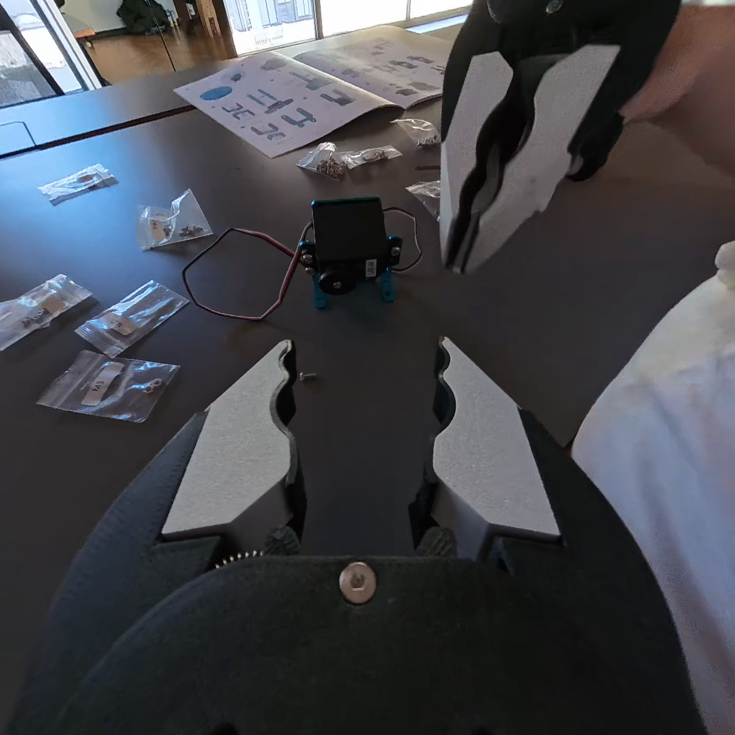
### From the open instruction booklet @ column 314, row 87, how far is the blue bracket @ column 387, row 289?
39.6 centimeters

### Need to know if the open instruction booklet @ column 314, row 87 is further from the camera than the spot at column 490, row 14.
yes

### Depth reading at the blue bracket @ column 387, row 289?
22.4 centimeters

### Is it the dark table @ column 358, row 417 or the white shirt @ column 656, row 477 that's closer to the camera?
the white shirt

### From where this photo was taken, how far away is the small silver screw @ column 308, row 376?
18.7 centimeters

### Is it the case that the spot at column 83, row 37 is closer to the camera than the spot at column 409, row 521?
no

